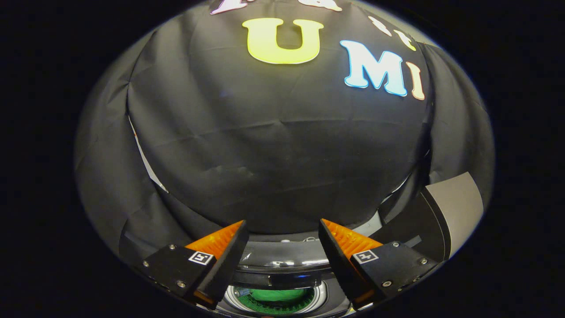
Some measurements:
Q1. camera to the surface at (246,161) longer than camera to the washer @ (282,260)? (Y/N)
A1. Y

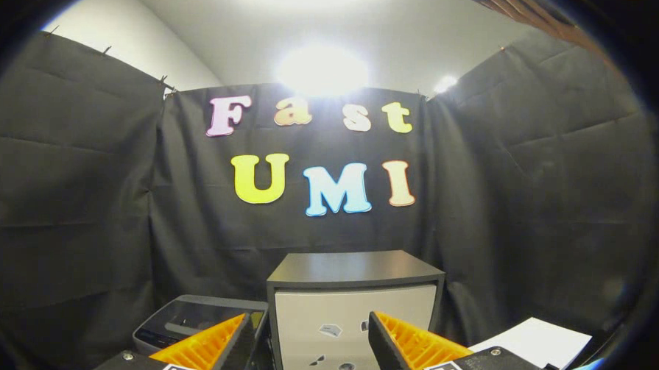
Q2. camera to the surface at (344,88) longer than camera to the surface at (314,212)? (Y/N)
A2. Y

